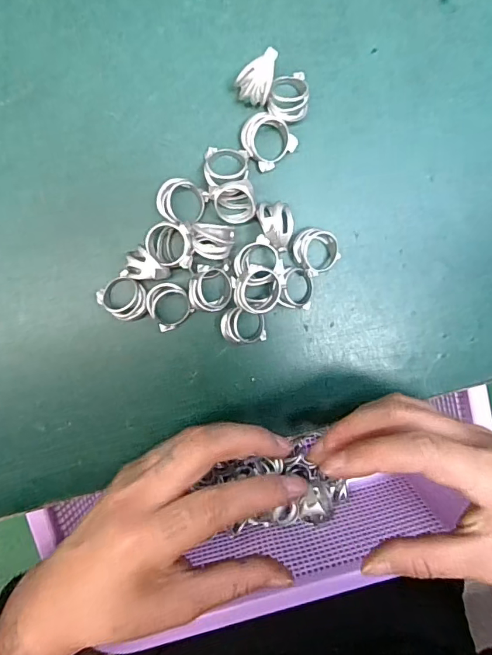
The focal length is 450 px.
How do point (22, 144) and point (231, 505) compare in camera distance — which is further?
point (22, 144)

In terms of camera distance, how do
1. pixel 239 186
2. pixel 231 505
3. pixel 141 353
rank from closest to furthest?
pixel 231 505 → pixel 239 186 → pixel 141 353

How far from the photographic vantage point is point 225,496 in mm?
170

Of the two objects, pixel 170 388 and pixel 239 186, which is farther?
pixel 170 388

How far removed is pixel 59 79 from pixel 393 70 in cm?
17.4

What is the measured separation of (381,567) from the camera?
193mm

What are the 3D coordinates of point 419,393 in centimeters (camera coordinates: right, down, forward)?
(10.0, 3.8, 25.8)

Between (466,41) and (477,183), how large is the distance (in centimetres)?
7.3

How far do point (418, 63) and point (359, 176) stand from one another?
65mm

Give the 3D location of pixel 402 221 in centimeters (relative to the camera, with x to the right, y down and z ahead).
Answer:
(8.6, -5.8, 24.5)

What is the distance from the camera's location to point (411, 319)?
0.826 feet

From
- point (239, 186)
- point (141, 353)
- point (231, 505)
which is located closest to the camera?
point (231, 505)

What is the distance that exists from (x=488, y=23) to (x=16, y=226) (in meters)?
0.272

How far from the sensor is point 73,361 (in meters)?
0.245

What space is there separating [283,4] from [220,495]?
24.1 cm

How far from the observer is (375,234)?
0.806ft

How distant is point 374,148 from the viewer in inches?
9.48

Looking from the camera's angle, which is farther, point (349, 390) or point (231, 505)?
point (349, 390)

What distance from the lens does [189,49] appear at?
0.763 feet

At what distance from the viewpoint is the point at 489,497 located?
17.3 cm

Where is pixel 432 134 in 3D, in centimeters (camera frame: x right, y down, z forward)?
(10.0, -10.4, 24.1)

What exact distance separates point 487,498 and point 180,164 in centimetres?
20.9

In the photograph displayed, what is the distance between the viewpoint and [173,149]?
0.774ft
